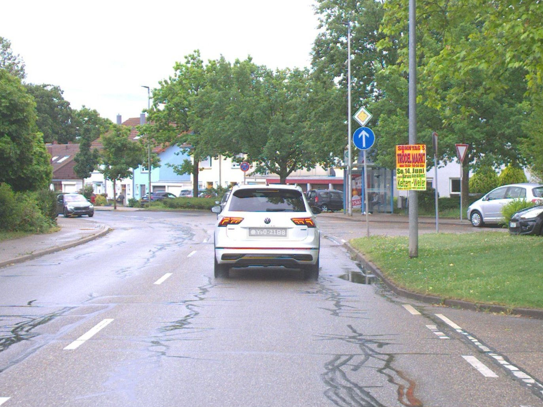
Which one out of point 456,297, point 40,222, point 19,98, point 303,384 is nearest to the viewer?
point 303,384

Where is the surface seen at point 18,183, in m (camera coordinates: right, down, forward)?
(-8.40, -0.67, 45.16)

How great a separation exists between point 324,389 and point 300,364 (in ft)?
5.28

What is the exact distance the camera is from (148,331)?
14.9m

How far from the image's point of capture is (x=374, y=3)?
62066 mm

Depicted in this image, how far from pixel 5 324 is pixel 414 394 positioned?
22.3 feet

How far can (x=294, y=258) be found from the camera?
22214 millimetres

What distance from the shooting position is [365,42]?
2630 inches

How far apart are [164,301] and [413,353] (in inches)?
246

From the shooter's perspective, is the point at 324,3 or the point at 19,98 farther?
the point at 324,3

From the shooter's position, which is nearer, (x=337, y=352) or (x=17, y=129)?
(x=337, y=352)

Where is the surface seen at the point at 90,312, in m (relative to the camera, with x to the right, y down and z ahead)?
(-2.27, 1.37, 17.09)

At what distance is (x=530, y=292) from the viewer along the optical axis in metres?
18.0

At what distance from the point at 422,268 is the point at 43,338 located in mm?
10549

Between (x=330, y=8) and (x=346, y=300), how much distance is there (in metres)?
51.9

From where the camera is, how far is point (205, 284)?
868 inches

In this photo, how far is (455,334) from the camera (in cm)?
1489

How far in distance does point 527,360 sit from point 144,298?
779 cm

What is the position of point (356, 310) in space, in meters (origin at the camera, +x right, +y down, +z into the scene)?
(1.12, 1.40, 17.78)

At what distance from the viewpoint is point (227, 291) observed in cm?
2050

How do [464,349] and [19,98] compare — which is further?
[19,98]

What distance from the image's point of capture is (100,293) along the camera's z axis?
20249 mm

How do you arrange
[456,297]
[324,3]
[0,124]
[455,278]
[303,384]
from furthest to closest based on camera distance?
[324,3] → [0,124] → [455,278] → [456,297] → [303,384]
